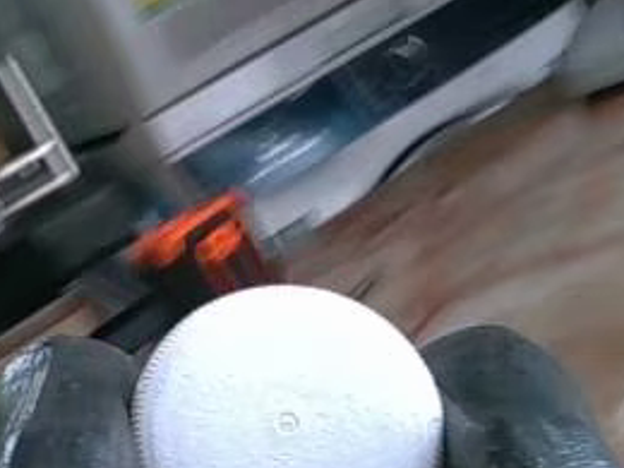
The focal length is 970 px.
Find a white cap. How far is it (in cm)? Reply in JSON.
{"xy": [284, 406], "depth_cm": 8.8}
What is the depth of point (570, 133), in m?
0.738
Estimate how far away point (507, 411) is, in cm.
8.1
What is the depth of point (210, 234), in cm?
68.9
